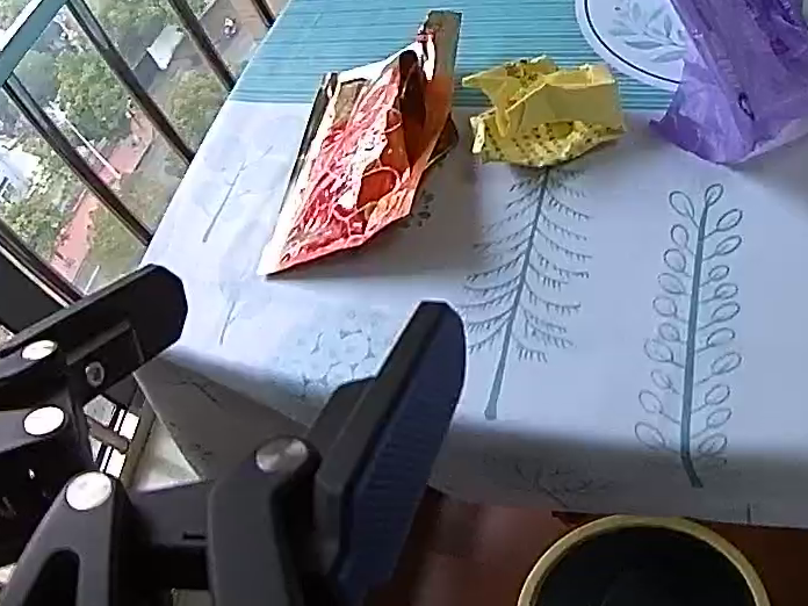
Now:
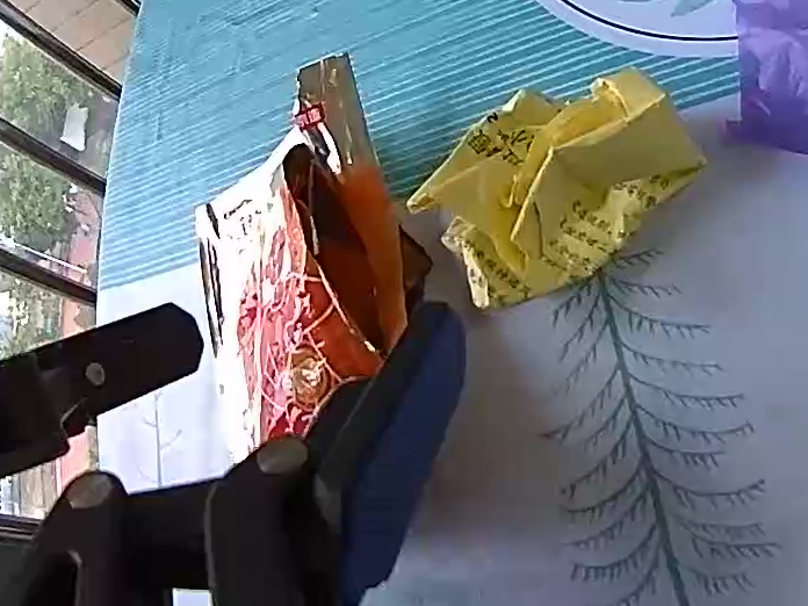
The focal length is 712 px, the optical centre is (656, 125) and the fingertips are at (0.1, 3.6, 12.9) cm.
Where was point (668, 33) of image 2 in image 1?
[644, 69]
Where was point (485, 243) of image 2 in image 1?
[491, 121]
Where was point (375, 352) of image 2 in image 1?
[406, 165]
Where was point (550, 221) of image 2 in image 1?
[528, 121]
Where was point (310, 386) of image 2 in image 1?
[362, 166]
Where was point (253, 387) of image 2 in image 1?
[319, 170]
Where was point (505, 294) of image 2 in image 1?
[490, 151]
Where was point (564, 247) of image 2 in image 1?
[532, 147]
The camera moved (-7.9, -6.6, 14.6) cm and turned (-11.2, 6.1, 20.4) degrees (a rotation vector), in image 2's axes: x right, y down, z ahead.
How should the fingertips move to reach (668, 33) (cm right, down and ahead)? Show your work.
In image 1: (644, 69)
Lens distortion: small
Corrected for the turn = (644, 69) rotated by (11.2, -6.1, -20.4) degrees = (522, -51)
Disparity in x = 522 - 668 = -146 px
Pixels from centre = 522 - 656 = -134 px
Depth = (focal length * move right - pixels from centre * move ahead) / disparity = (712 * (-7.9) - (-134) * 14.6) / (-146) = (-5624.8 - (-1956.4)) / (-146) = -3668.4 / (-146) = 25.1 cm
Right of the camera = (x - centre x) * depth / focal length = (668 - 656) * 25.1 / 712 = 0.4 cm
Down from the camera = (y - centre y) * depth / focal length = (33 - 125) * 25.1 / 712 = -3.2 cm
Offset = (right, down, depth) - fingertips = (0.4, -3.2, 25.1) - (0.1, 3.6, 12.9) = (0.3, -6.8, 12.2) cm
Between the fingers? no
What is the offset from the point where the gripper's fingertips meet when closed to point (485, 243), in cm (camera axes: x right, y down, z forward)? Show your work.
In image 1: (491, 121)
Lens distortion: small
Corrected for the turn = (491, 121) rotated by (11.2, -6.1, -20.4) degrees = (392, 55)
Disparity in y = 55 - 243 = -188 px
Pixels from centre = 55 - 125 = -70 px
Depth = (focal length * move down - pixels from centre * move ahead) / disparity = (712 * (-6.6) - (-70) * 14.6) / (-188) = (-4699.2 - (-1022)) / (-188) = -3677.2 / (-188) = 19.6 cm
Right of the camera = (x - centre x) * depth / focal length = (485 - 656) * 19.6 / 712 = -4.7 cm
Down from the camera = (y - centre y) * depth / focal length = (243 - 125) * 19.6 / 712 = 3.2 cm
Offset = (right, down, depth) - fingertips = (-4.7, 3.2, 19.6) - (0.1, 3.6, 12.9) = (-4.8, -0.4, 6.7) cm
Between the fingers? no
